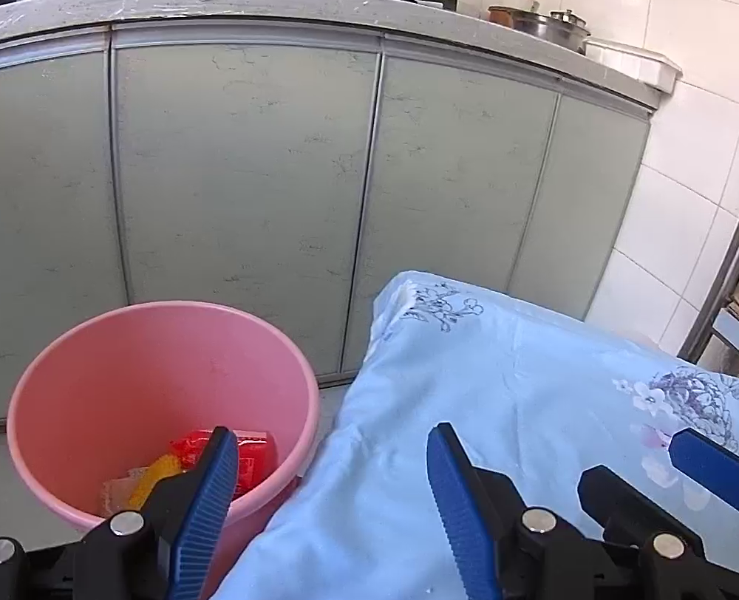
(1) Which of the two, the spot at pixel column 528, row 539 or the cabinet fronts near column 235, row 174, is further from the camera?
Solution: The cabinet fronts near column 235, row 174
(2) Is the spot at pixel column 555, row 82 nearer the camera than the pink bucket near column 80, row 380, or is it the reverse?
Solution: The pink bucket near column 80, row 380
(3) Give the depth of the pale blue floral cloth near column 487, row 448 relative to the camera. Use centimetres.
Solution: Around 29.8 centimetres
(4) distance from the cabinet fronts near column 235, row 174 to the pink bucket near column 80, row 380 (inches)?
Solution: Around 16.3 inches
